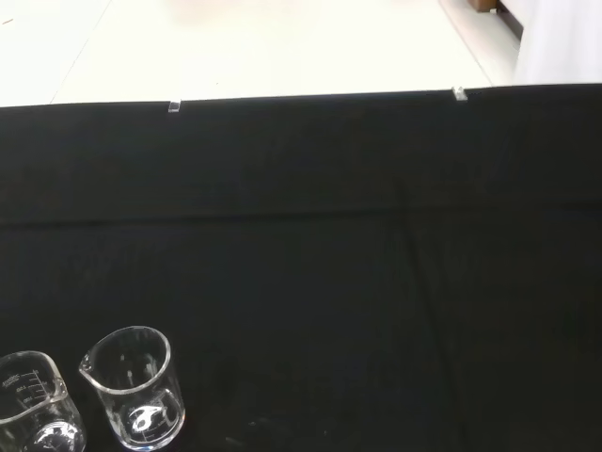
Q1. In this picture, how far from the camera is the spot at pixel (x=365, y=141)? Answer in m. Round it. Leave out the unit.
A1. 0.9

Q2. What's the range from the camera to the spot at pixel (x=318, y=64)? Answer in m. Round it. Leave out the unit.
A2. 2.3

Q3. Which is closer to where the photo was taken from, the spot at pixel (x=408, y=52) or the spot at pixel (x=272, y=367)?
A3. spot at pixel (x=272, y=367)

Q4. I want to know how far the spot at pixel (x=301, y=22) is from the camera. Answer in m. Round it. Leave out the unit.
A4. 2.6

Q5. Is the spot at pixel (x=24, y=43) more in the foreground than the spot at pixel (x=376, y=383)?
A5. Nope.

